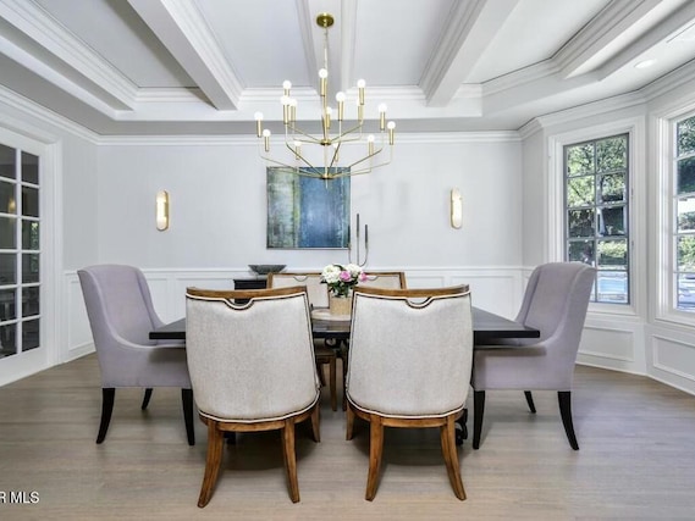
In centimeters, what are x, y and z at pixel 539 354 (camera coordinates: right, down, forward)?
(102, 50, 203)

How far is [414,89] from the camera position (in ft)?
12.3

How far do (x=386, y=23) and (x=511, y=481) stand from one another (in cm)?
295

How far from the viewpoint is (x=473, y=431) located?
2.18m

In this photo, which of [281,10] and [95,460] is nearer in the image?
[95,460]

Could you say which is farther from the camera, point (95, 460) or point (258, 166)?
point (258, 166)

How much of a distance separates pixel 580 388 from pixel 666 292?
3.60 ft

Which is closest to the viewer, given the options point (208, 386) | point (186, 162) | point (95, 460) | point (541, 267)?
point (208, 386)

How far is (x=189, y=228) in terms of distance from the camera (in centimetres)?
439

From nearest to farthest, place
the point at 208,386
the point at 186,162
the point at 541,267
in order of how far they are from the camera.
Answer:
the point at 208,386 < the point at 541,267 < the point at 186,162

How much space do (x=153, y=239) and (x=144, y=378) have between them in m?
2.73

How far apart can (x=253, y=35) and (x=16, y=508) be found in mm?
3117

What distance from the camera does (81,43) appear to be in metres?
2.88

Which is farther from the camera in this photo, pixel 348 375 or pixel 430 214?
pixel 430 214

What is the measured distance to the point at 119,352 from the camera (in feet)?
6.76

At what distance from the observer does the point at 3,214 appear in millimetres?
3189

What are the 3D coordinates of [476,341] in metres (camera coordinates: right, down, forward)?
(0.64, 0.40, 1.88)

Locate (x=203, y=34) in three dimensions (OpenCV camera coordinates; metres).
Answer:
(-1.04, -1.63, 2.70)

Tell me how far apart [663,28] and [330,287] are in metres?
2.71

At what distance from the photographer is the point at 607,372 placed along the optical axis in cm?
339

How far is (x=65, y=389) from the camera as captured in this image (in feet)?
9.75

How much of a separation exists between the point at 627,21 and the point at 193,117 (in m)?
3.65

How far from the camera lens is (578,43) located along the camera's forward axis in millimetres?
2858
